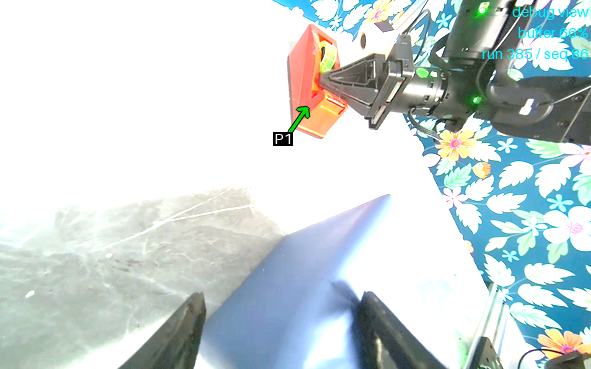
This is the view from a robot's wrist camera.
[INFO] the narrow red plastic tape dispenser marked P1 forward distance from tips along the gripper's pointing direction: 253 mm
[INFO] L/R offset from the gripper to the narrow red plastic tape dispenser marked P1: right by 37 mm
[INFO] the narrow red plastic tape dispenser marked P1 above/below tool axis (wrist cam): up by 49 mm
